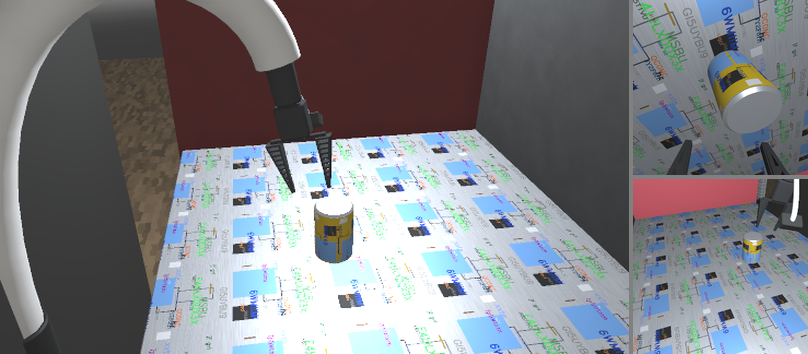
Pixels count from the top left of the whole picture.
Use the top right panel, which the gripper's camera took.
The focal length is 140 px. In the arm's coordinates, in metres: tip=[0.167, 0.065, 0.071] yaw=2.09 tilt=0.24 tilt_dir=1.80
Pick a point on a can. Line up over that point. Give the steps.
Can: at (743, 93)
Spot straight below the gripper: (704, 71)
Error right in the picture ≈ 0.025 m
Error up in the picture ≈ 0.030 m (measured parallel to the ground, though from here the point appears below the landing spot)
Picture right, in the arm's axes = (cos(yaw), sin(yaw)) = (cos(2.09), sin(2.09)) = (-0.496, 0.868)
Picture up, in the arm's axes = (-sin(yaw), cos(yaw)) = (-0.868, -0.496)
Move = error right * picture right + error up * picture up = 0.025 * (-0.496, 0.868) + 0.030 * (-0.868, -0.496) = (-0.038, 0.007) m
Target = tip + move = (0.167, 0.065) + (-0.038, 0.007) = (0.129, 0.072) m
Distance to move = sqrt((-0.038)^2 + 0.007^2) = 0.039 m
Lined up already (within 0.02 m)? 0.039 >= 0.02, so no
